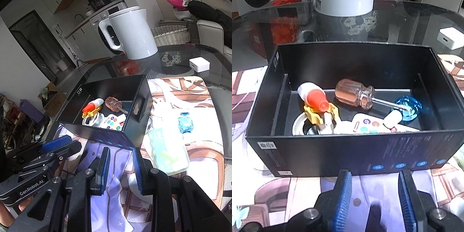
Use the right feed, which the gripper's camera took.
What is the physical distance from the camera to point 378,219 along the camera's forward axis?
159 mm

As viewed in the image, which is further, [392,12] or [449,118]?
[392,12]

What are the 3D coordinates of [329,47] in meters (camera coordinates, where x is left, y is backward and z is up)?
(0.021, -0.202, 0.072)

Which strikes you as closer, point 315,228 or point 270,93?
point 315,228

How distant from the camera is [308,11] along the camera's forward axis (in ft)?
1.412

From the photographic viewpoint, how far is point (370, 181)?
0.598 feet

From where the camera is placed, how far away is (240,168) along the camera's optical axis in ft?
0.609

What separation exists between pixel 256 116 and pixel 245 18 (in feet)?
1.441

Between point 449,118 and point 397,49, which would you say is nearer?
point 449,118

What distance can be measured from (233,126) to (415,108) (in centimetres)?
22.1

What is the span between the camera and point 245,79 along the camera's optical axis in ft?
0.881

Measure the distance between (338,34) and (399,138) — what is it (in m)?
0.283

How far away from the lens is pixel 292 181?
0.593ft

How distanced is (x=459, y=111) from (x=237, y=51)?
0.381 metres

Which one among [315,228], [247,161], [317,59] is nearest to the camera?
[315,228]

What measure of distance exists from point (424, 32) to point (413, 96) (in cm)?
22.2

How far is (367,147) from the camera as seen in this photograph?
0.142 meters

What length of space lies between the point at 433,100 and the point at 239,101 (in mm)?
243

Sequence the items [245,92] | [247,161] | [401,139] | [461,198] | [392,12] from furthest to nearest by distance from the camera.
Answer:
[392,12] → [245,92] → [247,161] → [461,198] → [401,139]

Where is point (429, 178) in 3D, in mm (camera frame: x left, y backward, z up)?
(-81, -184, -63)

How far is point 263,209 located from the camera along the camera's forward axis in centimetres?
16.2

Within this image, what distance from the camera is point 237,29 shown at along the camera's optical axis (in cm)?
39.9

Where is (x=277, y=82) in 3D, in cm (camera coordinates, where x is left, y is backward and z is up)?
(7.4, -20.0, 3.5)
